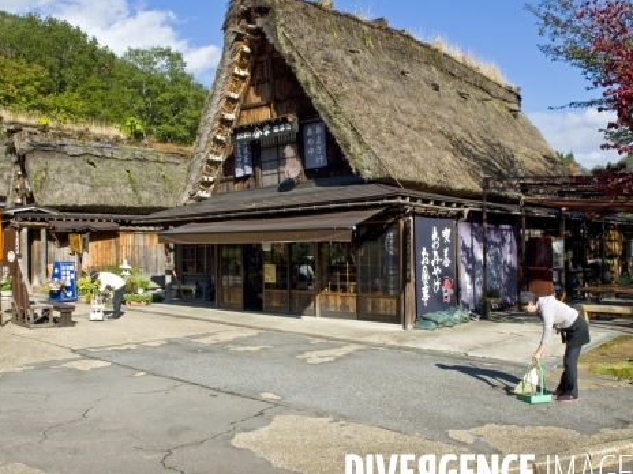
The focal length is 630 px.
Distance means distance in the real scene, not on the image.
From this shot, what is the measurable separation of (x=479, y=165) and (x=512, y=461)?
1263cm

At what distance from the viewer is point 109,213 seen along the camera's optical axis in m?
26.0

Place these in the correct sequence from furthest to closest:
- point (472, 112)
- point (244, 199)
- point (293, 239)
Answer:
point (472, 112) > point (244, 199) > point (293, 239)

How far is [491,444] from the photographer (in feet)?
19.6

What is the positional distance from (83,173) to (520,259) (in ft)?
57.7

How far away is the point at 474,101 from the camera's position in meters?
22.2

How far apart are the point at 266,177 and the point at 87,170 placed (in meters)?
11.5

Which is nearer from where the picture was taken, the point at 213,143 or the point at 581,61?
the point at 581,61

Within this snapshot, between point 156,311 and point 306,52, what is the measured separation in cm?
810

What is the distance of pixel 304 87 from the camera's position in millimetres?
15378

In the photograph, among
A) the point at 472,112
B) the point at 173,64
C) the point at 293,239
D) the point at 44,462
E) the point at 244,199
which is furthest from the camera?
the point at 173,64

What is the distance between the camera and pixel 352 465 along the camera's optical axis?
210 inches

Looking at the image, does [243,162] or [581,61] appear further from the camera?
[243,162]

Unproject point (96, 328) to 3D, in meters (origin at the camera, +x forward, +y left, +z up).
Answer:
(13.74, 4.86, -2.03)

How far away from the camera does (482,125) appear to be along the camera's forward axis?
67.3 feet

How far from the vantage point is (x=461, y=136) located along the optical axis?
18129 mm

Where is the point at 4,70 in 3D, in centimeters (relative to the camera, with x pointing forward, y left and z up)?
(4292, 2180, 1169)

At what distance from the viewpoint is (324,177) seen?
16.1m

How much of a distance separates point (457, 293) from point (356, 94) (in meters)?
5.47

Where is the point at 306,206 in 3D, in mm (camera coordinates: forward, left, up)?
(14522, 240, 711)

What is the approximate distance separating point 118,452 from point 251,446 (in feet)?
3.94

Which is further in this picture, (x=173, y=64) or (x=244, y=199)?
(x=173, y=64)

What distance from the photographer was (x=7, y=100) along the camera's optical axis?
4245 cm
